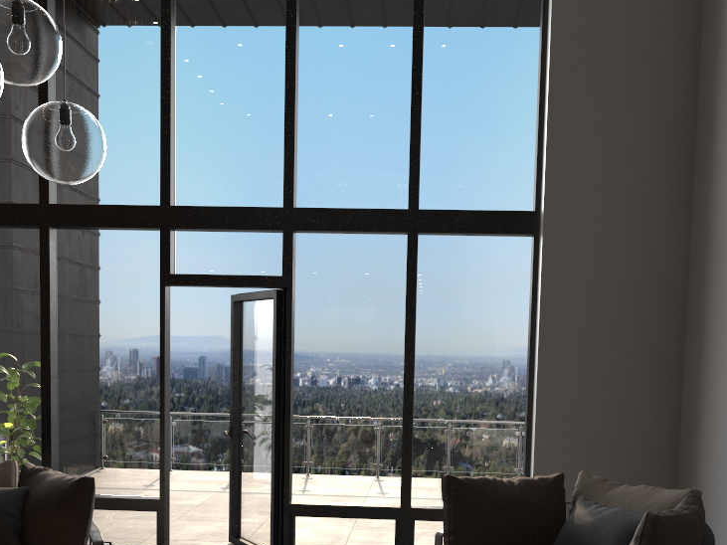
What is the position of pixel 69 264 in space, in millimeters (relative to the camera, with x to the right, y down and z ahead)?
(-2090, -50, 6332)

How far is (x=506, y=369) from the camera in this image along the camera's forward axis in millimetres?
6033

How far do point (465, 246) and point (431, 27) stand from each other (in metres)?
1.49

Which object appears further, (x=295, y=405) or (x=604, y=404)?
(x=295, y=405)

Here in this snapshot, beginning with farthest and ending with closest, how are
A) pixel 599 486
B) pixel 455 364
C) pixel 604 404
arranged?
pixel 455 364
pixel 604 404
pixel 599 486

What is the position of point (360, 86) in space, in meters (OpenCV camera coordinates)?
(-0.02, -1.25, 6.29)

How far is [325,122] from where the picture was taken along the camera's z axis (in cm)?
629

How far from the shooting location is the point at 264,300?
646 centimetres

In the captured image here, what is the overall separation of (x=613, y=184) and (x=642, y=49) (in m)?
0.87

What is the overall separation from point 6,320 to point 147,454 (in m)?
1.39

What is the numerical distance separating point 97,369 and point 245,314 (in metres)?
1.17

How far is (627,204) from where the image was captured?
5.81m

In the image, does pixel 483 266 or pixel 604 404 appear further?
pixel 483 266

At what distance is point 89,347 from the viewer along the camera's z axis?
6268mm

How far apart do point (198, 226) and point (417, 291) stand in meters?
1.58

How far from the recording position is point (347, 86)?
6.30m

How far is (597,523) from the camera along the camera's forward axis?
421 cm

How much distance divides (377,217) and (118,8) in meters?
2.31

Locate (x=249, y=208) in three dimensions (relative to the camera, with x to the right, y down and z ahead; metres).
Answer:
(-0.78, -0.43, 6.16)

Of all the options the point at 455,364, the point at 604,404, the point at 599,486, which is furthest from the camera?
the point at 455,364

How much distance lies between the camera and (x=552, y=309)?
19.0ft

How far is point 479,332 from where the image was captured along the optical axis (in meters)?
6.07

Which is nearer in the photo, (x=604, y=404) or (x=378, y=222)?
(x=604, y=404)
